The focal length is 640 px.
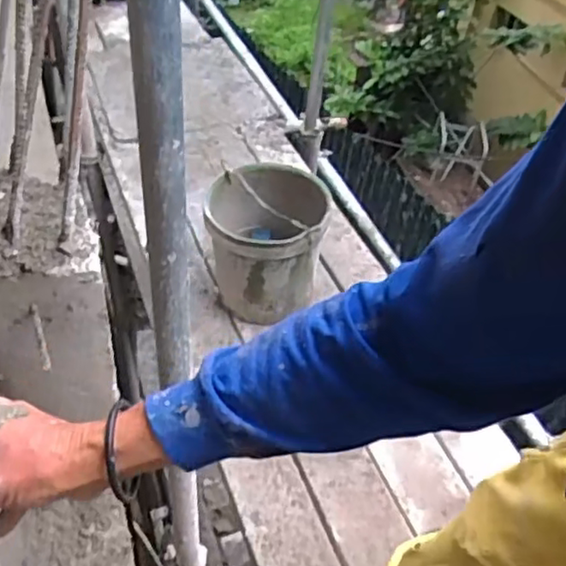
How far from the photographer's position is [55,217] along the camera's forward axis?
44.30 inches

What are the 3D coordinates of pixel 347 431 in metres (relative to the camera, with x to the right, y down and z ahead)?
(0.043, 0.101, 0.451)

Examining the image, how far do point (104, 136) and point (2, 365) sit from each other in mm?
1439

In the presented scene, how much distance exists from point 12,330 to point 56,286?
0.414 ft

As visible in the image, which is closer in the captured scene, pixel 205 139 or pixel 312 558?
pixel 312 558

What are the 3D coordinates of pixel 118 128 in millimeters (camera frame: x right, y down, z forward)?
(-630, -591, 2413)

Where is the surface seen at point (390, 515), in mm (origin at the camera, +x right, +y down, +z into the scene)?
(229, 496, 1431)

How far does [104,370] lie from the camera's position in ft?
4.298

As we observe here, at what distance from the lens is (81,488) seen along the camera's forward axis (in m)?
0.470

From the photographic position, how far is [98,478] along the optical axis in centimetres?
46.7

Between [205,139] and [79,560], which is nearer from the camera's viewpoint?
[79,560]

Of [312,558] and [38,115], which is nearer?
[312,558]

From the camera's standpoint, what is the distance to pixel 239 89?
2779 mm

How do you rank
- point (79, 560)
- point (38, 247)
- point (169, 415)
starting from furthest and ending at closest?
point (79, 560)
point (38, 247)
point (169, 415)

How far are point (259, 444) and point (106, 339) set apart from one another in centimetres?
83.8

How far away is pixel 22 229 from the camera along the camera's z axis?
1.087 meters

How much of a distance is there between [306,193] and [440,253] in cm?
148.4

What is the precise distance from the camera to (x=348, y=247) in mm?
2015

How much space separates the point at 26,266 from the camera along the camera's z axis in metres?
1.050

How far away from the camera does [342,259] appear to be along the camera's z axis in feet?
6.617

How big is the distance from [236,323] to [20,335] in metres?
0.720

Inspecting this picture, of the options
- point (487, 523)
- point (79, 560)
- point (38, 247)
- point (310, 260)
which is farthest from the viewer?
point (310, 260)

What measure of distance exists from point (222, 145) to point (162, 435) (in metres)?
2.077
